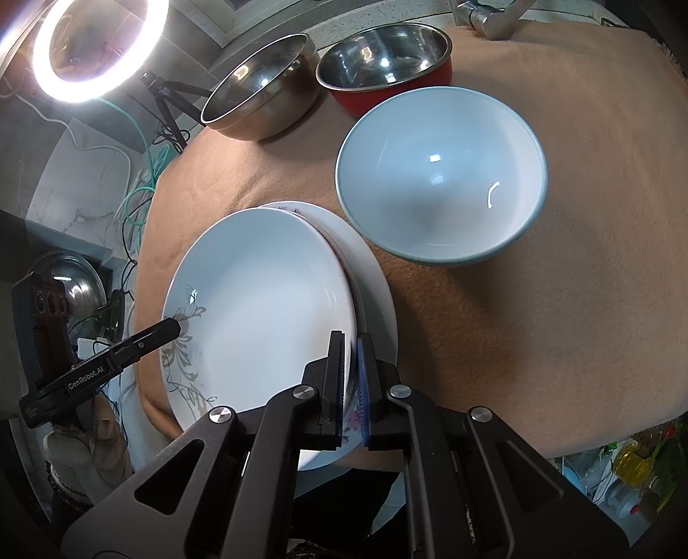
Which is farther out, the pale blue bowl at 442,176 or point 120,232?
Point 120,232
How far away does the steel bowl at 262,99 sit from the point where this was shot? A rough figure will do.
Approx. 179 millimetres
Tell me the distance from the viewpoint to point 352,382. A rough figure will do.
Approx. 105 millimetres
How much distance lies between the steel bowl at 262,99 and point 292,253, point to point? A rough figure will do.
Approx. 141 millimetres
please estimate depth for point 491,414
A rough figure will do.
Approx. 63 millimetres
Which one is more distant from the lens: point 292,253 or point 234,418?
Point 292,253
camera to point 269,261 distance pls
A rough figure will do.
Approx. 170 millimetres
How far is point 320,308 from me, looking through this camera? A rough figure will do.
Approx. 145 millimetres
